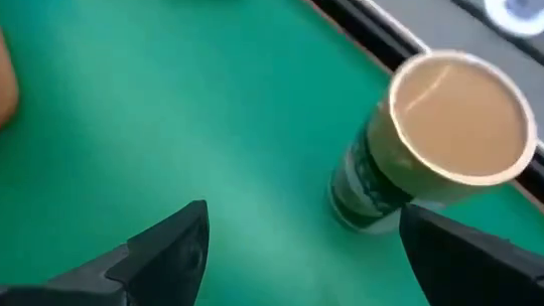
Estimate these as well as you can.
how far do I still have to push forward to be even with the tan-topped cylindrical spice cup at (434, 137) About 0.03 meters.
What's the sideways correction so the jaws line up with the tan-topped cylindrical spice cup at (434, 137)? Right 0.05 meters.
